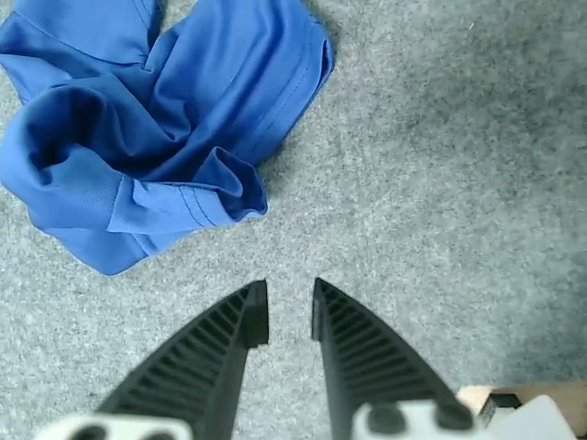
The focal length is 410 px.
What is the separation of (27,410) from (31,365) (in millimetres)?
42

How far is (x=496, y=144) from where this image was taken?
0.730 ft

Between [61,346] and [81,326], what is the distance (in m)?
0.03

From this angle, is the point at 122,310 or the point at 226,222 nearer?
the point at 226,222

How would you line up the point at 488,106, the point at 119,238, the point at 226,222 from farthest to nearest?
the point at 119,238, the point at 488,106, the point at 226,222

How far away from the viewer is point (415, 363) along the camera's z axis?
92 mm

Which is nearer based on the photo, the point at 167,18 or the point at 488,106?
the point at 488,106

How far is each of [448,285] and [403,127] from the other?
3.67 inches

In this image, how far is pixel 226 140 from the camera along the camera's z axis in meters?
0.25

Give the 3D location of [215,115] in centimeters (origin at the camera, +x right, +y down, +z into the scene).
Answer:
(-4.5, -6.3, 24.7)

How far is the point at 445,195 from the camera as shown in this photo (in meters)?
0.23

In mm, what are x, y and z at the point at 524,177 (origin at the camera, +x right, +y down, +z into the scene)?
(123, -23, 220)

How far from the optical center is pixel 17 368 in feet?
1.12

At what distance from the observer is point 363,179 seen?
0.24 meters

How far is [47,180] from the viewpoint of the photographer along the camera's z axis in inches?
6.86

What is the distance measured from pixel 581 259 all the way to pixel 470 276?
0.181ft

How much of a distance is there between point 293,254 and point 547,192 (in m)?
0.14

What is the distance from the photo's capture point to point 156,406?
0.08m

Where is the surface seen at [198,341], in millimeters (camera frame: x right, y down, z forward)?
(-23, 30, 103)

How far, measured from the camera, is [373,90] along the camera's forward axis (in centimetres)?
23.7

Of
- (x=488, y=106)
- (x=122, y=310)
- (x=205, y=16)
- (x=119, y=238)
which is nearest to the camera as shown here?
(x=488, y=106)

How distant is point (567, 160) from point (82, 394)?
36.6cm

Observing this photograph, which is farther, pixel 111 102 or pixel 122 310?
pixel 122 310
